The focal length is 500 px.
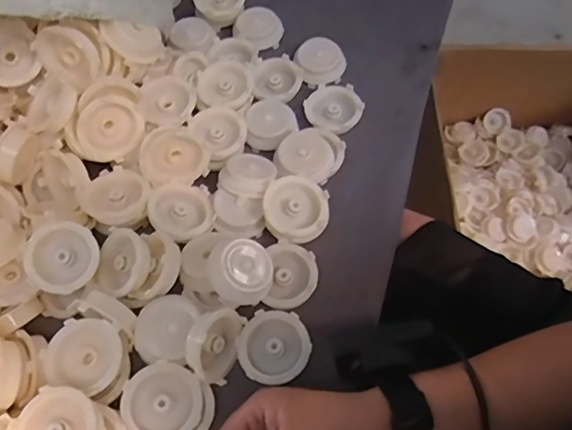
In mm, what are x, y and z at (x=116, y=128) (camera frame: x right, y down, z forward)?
(-145, -74, 423)

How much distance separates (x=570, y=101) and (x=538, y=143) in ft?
0.332

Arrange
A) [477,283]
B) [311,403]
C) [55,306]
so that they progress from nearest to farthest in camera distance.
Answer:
[311,403] → [55,306] → [477,283]

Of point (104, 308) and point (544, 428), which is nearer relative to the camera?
point (544, 428)

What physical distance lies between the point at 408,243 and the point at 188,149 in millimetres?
303

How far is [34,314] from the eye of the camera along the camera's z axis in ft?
1.293

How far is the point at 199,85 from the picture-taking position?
48.7 cm

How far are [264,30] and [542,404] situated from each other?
42.7 centimetres

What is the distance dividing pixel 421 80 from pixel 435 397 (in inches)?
11.88

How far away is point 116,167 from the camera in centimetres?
42.0

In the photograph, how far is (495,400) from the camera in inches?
12.62

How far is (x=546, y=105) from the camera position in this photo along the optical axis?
1.045 meters

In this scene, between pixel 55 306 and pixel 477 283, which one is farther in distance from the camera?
pixel 477 283

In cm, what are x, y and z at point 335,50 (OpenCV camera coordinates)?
(5.2, -17.0, 51.4)

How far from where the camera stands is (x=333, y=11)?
1.958 feet

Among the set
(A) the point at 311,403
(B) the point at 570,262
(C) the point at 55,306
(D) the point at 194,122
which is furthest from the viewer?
(B) the point at 570,262

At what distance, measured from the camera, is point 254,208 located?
1.376 ft

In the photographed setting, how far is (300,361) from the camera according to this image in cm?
36.7

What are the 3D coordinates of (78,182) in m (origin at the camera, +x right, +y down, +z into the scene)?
(-0.169, -0.026, 0.404)

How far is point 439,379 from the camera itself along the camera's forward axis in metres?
0.320

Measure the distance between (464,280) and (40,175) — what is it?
1.493 feet

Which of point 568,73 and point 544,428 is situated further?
point 568,73

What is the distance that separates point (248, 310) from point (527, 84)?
2.870 ft
